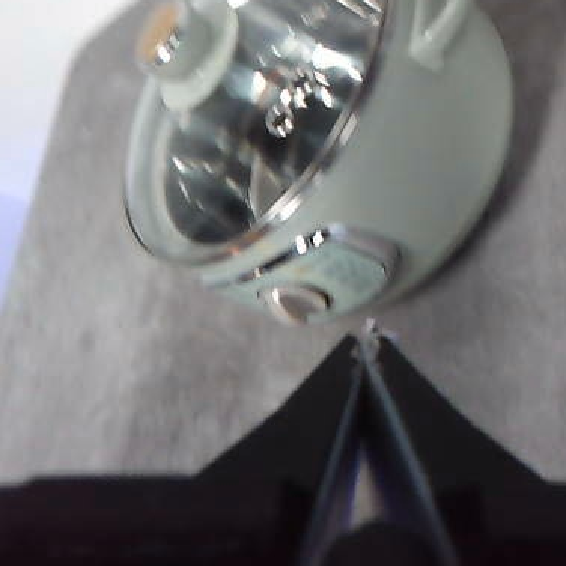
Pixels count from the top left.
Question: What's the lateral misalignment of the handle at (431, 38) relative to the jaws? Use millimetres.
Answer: Roughly 29 millimetres to the right for the handle at (431, 38).

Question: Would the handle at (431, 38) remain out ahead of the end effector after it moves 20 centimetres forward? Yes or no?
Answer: yes

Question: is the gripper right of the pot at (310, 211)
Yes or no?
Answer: yes

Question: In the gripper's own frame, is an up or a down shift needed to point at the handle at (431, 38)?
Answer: For pointing at the handle at (431, 38), the required vertical shift in the gripper frame is up.

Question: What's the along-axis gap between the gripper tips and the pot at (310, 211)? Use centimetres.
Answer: 21.6 centimetres from the fingertips.

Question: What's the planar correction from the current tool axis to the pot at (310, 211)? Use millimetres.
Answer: The sideways and vertical offset from the gripper's axis to the pot at (310, 211) is 31 millimetres to the left and 49 millimetres down.

